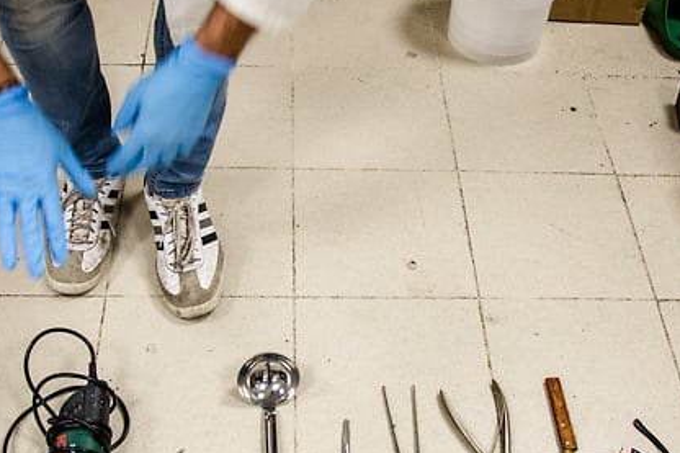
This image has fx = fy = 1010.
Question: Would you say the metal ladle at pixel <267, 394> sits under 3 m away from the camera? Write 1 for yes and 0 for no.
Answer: 1

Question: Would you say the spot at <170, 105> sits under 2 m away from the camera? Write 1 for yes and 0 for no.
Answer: 1

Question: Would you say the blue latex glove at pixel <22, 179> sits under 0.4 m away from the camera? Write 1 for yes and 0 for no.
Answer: 0

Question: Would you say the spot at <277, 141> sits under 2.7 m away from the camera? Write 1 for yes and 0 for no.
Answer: 1

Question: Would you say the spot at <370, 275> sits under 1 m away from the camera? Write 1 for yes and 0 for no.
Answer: 0

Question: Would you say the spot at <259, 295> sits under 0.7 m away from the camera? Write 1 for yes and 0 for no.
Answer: 0

